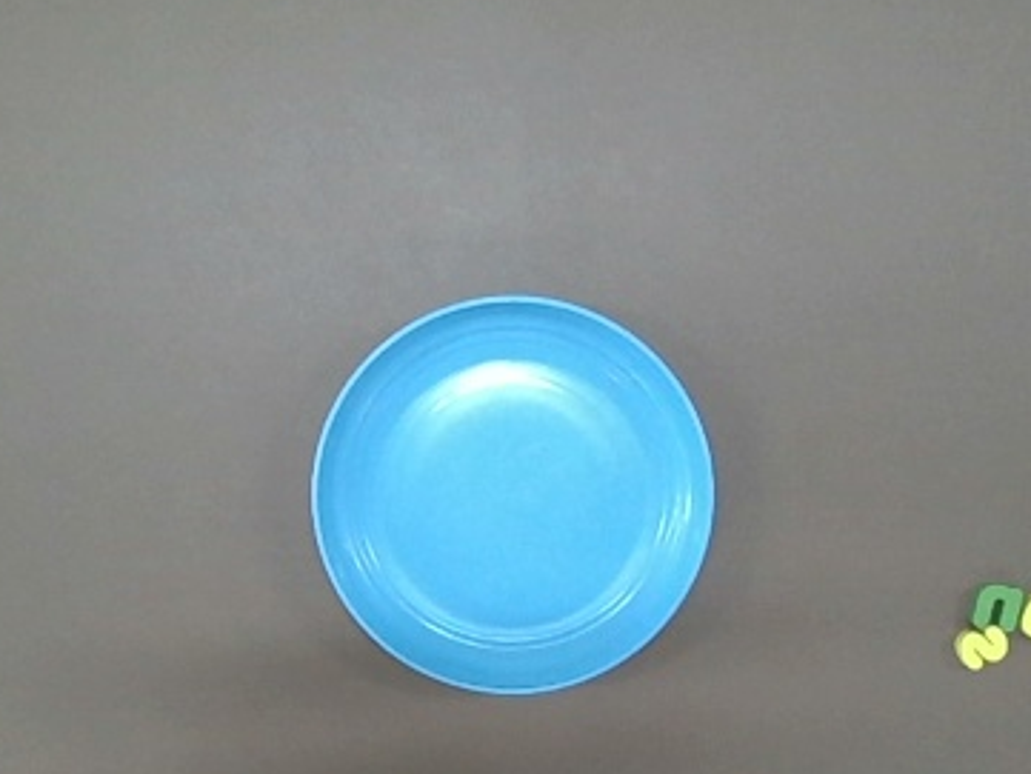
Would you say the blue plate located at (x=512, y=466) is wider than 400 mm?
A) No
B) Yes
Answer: A) No
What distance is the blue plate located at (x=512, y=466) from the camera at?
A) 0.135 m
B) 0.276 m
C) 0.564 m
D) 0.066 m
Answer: C) 0.564 m
